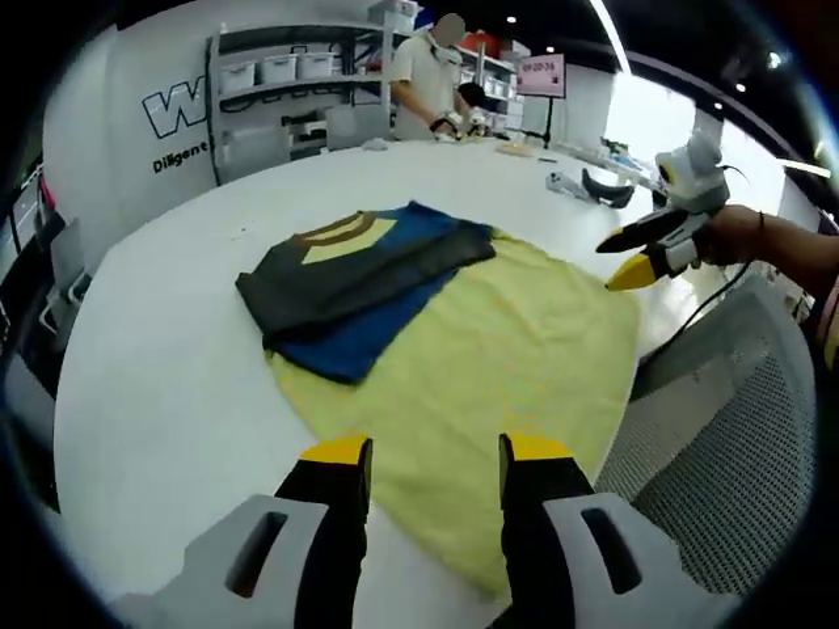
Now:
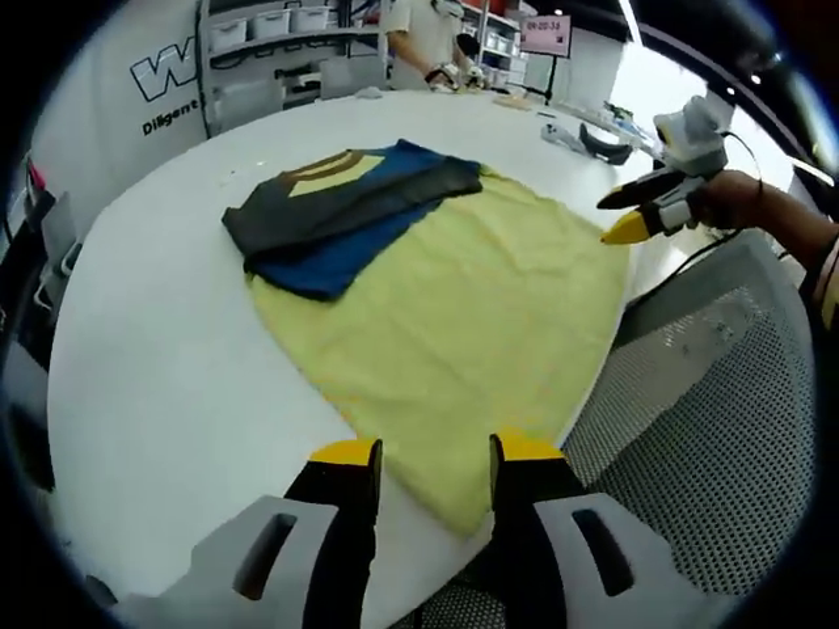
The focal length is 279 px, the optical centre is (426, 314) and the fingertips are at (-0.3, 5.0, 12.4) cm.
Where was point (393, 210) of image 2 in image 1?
[411, 283]
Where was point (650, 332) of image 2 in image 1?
[663, 386]
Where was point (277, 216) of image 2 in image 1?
[293, 287]
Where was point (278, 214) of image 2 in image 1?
[294, 284]
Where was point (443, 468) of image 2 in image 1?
[471, 540]
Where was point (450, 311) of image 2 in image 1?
[472, 389]
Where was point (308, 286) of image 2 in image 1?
[331, 368]
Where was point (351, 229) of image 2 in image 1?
[370, 306]
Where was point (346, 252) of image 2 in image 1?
[367, 331]
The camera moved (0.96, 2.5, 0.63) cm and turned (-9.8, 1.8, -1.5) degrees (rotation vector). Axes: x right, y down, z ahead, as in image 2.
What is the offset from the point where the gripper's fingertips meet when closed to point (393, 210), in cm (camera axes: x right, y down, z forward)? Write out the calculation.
In image 1: (411, 283)
Lens distortion: too large to triangulate
Estimated depth ≈ 27.5 cm
Right of the camera ≈ -3.4 cm
Down from the camera ≈ -10.8 cm
From the fingertips = (right, down, depth) − fingertips = (-3.4, -10.8, 27.5) − (-0.3, 5.0, 12.4) = (-3.1, -15.8, 15.1) cm
If I closed now, would that point be between the fingertips? no
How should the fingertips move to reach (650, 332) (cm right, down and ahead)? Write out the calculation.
In image 1: (663, 386)
Lens distortion: too large to triangulate
Estimated depth ≈ 19.6 cm
Right of the camera ≈ 20.8 cm
Down from the camera ≈ 1.7 cm
From the fingertips = (right, down, depth) − fingertips = (20.8, 1.7, 19.6) − (-0.3, 5.0, 12.4) = (21.1, -3.3, 7.2) cm
If I closed now, would that point be between the fingertips? no
